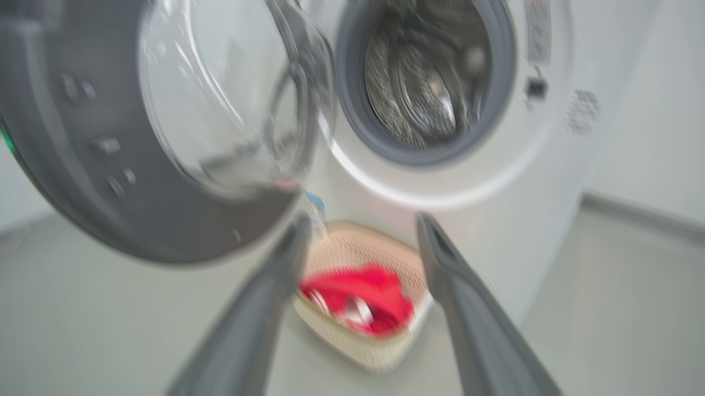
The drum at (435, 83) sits 714 millimetres from the camera.
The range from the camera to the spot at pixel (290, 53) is 299 millimetres.
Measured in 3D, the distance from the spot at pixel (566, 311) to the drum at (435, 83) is 606 millimetres.
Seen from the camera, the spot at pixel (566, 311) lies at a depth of 538 millimetres.
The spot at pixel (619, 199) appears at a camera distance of 756 millimetres.
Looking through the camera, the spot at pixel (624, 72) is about 261 millimetres away.
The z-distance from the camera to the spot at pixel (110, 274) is 685 millimetres.
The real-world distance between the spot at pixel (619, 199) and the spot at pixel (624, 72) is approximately 722 millimetres.
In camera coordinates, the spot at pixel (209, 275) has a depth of 676 millimetres.
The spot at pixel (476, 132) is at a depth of 397 millimetres.
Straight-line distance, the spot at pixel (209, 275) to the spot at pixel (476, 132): 673 millimetres.
